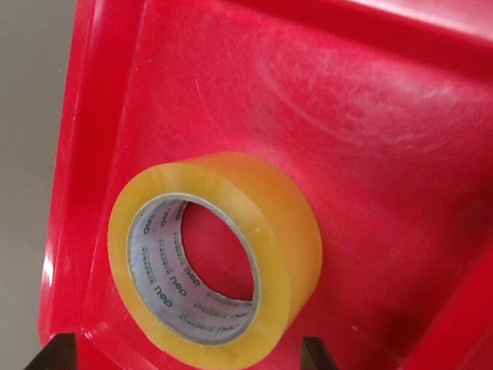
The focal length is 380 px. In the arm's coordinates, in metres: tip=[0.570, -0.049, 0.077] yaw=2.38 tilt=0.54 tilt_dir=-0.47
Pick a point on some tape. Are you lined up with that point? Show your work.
Tape: at (211, 332)
Spot straight below the gripper: (261, 276)
Gap right in the picture ≈ -0.013 m
Gap up in the picture ≈ -0.020 m
Picture right, in the arm's axes = (cos(yaw), sin(yaw)) = (cos(2.38), sin(2.38)) = (-0.724, 0.690)
Picture up, in the arm's axes = (-sin(yaw), cos(yaw)) = (-0.690, -0.724)
Move = gap right × picture right + gap up × picture up = -0.013 × (-0.724, 0.690) + (-0.020) × (-0.690, -0.724) = (0.023, 0.006) m
Goal = tip + move = (0.570, -0.049) + (0.023, 0.006) = (0.593, -0.043) m
Length of the move = √(0.023² + 0.006²) = 0.024 m
Lined up (within 0.02 m)? 0.024 ≥ 0.02, so no
